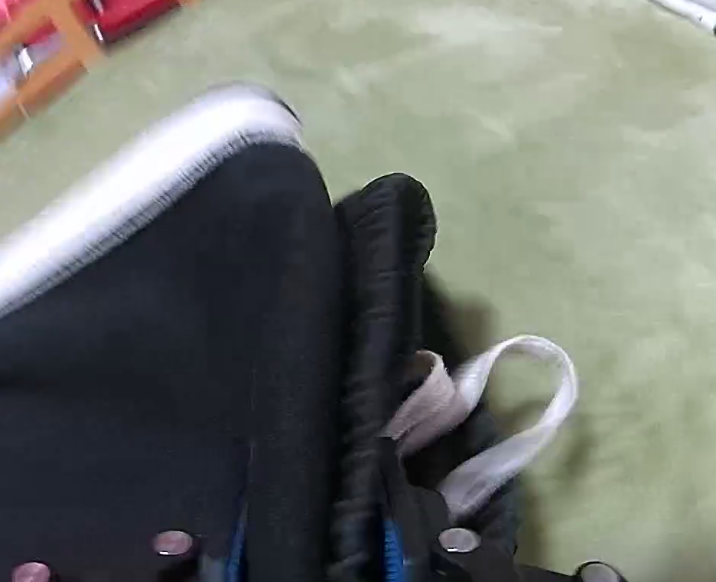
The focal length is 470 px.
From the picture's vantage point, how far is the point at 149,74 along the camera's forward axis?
0.67 meters

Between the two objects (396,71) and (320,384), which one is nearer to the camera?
(320,384)

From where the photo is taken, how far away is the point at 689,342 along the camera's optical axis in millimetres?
161

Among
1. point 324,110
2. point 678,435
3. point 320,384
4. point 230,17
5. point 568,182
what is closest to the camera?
point 320,384

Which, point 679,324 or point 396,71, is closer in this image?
point 679,324

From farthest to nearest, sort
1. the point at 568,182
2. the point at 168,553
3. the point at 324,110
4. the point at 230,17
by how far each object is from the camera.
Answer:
the point at 230,17 > the point at 324,110 > the point at 568,182 > the point at 168,553

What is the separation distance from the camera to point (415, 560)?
7.4 cm

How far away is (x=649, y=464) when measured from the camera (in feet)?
0.46

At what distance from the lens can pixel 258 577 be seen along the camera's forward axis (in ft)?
0.26

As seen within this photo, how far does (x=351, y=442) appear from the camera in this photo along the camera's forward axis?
0.346ft

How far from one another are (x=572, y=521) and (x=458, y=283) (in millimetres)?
115

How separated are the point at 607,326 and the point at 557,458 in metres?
0.06

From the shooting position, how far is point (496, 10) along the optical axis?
0.42 m

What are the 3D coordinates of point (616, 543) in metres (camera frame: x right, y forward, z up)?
(0.091, 0.126, -0.082)

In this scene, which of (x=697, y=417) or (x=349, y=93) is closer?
(x=697, y=417)

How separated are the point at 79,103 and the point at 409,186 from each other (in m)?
0.89

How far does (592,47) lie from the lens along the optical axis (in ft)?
1.05

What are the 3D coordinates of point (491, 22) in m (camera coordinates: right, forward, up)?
(0.135, 0.399, 0.264)

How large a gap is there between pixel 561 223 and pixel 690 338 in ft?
0.28

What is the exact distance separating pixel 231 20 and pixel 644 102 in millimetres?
697

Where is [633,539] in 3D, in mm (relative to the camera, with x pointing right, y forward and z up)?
(97, 125, -81)

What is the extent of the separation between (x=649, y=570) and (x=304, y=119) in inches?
14.41

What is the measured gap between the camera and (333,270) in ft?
0.44
